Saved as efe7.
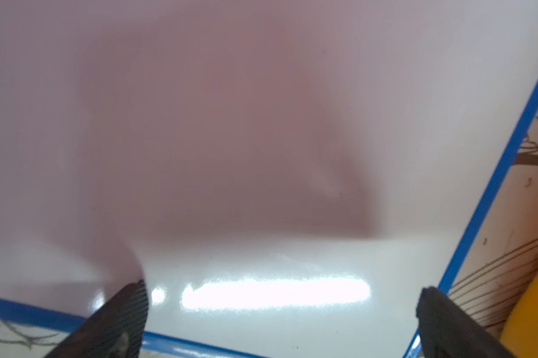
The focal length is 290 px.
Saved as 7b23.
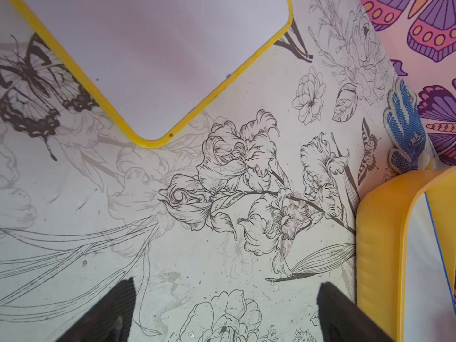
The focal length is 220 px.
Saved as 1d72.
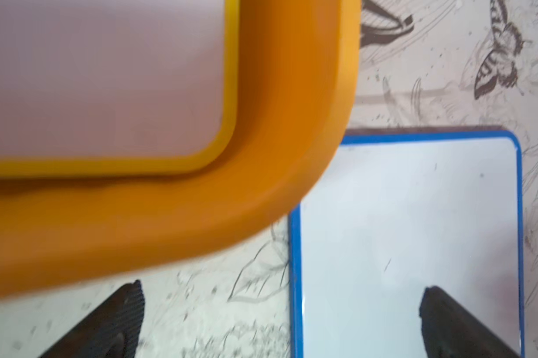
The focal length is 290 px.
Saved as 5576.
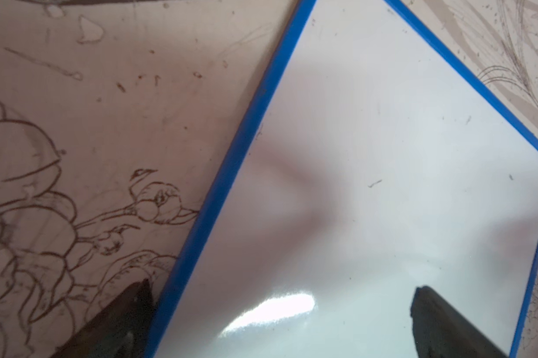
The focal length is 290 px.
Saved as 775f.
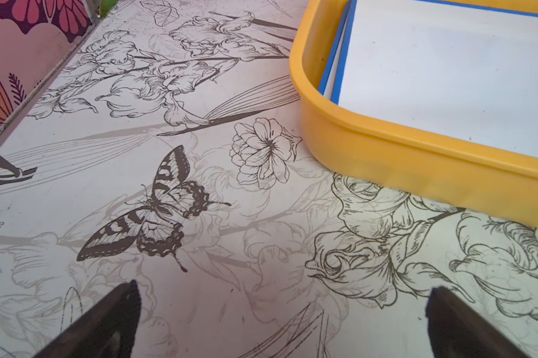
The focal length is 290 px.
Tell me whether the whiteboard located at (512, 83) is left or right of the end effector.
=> Right
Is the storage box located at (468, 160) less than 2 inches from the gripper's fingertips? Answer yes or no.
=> No
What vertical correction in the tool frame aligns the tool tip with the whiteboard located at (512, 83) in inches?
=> Up: 0.8 inches
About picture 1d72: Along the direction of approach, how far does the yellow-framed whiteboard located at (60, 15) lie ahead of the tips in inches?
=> About 2.5 inches
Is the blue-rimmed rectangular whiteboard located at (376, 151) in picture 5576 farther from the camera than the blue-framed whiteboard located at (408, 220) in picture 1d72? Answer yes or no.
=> No
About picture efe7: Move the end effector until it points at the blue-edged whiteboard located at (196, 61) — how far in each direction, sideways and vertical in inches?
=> Left: 1.1 inches, then up: 2.6 inches
